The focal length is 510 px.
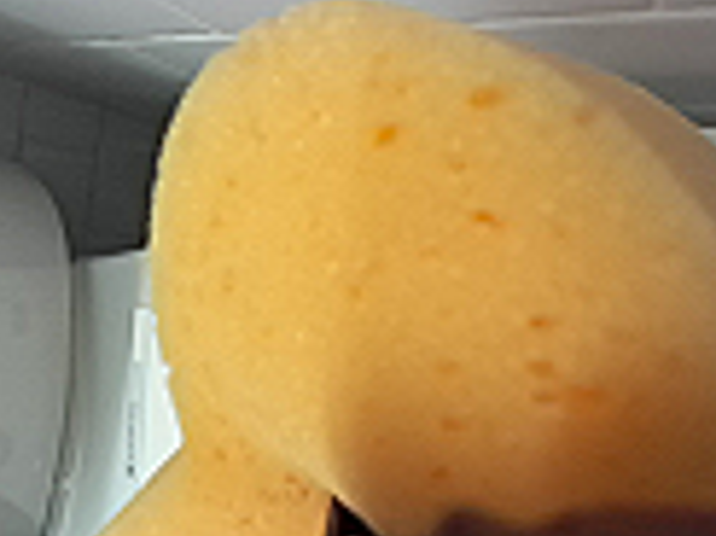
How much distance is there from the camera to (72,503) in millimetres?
355

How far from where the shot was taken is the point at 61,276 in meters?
0.352

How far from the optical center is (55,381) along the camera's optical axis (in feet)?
1.129

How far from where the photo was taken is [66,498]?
35.7 cm

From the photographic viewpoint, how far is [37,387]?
337 mm

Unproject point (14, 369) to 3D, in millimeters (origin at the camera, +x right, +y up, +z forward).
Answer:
(-238, -71, 327)

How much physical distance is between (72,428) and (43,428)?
0.065 ft

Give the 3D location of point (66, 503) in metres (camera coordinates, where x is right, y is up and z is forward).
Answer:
(-0.219, -0.178, 0.357)

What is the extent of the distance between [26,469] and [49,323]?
4.19 inches

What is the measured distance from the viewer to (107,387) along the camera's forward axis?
340 millimetres

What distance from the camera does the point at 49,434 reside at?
1.133 feet

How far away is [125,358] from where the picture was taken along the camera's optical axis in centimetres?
33.3

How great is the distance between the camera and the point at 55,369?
344 mm

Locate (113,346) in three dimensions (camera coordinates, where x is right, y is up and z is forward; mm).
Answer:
(-171, -55, 338)
